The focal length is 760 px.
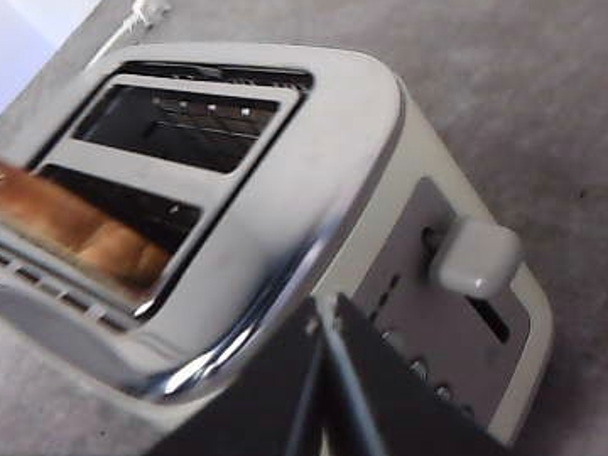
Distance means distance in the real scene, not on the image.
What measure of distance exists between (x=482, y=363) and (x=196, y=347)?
126mm

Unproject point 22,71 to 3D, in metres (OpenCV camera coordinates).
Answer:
(-0.553, -0.308, 1.501)

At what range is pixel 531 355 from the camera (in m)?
0.331

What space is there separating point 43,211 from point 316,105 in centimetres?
10.5

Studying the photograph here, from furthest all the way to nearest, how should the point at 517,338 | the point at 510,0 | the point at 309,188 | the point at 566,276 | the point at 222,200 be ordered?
the point at 510,0
the point at 566,276
the point at 517,338
the point at 222,200
the point at 309,188

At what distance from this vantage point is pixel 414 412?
91 mm

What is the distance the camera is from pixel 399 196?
0.256 m

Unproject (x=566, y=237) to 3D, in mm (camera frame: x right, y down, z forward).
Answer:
(138, 5, 399)

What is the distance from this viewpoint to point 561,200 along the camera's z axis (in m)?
0.414

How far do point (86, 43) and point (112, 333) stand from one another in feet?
2.530

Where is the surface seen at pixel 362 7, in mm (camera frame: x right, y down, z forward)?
(50, -191, 647)

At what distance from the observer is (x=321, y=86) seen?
0.913ft

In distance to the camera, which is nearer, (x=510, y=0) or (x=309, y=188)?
(x=309, y=188)

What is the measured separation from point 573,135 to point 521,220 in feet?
0.202

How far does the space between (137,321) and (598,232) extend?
248 millimetres

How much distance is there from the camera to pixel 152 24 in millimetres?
881

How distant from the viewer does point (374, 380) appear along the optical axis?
0.099 metres

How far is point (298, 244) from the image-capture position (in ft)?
0.784

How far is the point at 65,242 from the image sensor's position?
0.281 meters

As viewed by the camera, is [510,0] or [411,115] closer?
[411,115]

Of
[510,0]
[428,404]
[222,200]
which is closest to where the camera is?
[428,404]

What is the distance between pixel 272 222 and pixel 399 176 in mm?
46

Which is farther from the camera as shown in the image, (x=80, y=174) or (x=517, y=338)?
(x=80, y=174)
